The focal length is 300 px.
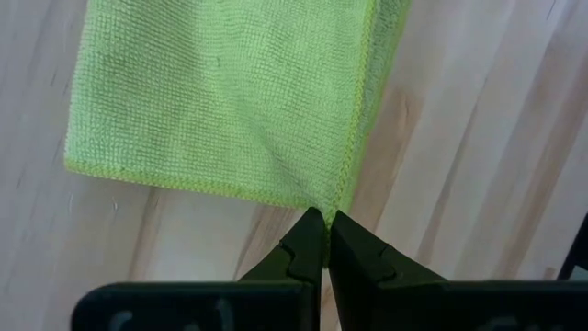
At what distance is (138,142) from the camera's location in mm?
127

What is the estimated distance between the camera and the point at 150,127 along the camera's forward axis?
12.9cm

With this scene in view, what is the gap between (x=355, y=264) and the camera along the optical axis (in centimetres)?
6.8

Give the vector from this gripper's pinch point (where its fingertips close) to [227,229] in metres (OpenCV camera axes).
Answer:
(-0.049, 0.016, 0.059)

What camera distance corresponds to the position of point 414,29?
0.181 m

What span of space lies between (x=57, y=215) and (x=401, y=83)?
201 millimetres

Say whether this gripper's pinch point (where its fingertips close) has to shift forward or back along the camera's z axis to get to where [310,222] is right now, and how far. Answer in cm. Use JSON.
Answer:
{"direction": "back", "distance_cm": 1.9}

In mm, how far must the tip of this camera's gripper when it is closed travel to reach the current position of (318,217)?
15

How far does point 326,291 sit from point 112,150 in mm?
154

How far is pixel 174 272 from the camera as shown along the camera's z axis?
0.537 feet

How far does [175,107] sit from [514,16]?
0.232 m

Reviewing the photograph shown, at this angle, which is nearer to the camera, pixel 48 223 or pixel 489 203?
pixel 48 223

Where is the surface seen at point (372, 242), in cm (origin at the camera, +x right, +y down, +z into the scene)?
(1.9, 1.9, 7.6)

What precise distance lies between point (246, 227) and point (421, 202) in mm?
125

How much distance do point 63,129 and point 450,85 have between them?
0.731 feet

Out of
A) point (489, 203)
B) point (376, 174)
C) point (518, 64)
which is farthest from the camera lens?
point (489, 203)

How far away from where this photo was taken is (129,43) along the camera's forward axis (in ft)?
0.398

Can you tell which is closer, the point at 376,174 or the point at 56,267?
the point at 56,267

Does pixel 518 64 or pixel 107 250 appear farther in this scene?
pixel 518 64

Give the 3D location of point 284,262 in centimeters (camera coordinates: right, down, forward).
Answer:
(-0.3, 2.1, 6.5)

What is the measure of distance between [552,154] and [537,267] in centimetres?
10.9

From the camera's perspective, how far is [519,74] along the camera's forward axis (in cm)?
21.8

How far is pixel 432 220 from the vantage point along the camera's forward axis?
8.65 inches

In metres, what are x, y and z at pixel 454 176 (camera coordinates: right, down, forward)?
(0.116, 0.006, 0.218)

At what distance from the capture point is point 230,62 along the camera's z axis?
138 millimetres

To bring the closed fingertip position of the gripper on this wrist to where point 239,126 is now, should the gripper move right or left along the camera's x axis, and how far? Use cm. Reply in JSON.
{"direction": "left", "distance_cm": 3.7}

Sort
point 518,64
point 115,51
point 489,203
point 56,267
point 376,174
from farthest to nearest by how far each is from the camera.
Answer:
point 489,203, point 518,64, point 376,174, point 56,267, point 115,51
